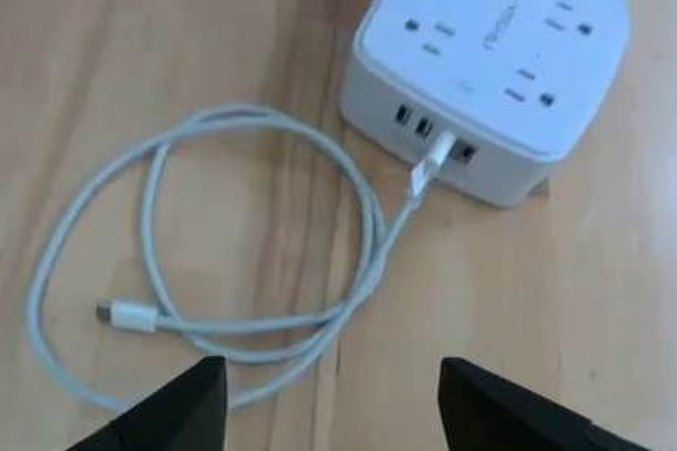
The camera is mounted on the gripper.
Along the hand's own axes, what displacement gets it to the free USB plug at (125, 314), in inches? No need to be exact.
Left by 3 inches, down by 1 inch, forward by 4 inches

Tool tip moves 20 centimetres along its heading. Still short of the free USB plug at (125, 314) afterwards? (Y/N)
N

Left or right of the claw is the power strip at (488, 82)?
Right

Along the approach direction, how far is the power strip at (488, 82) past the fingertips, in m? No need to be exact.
0.13 metres

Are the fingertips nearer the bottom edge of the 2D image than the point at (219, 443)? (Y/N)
N

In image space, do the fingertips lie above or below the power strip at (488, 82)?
Below

